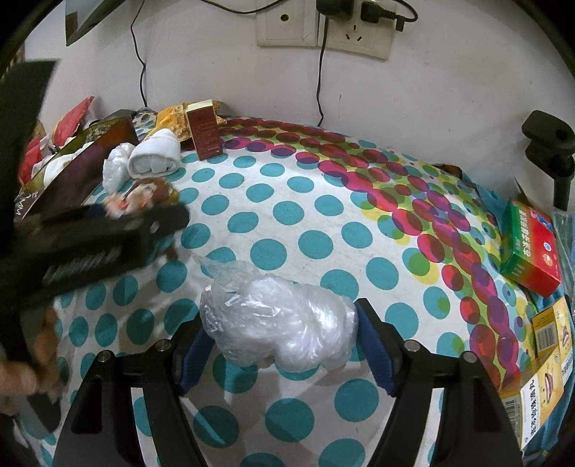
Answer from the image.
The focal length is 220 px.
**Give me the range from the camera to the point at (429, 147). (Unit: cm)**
Roughly 22.5 cm

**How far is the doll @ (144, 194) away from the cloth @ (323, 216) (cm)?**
Roughly 13.6 cm

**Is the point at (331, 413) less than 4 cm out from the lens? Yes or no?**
No

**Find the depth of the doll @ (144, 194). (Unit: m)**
Roughly 0.129 m

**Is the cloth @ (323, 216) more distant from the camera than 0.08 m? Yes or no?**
Yes

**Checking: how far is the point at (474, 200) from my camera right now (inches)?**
Roughly 7.8 in

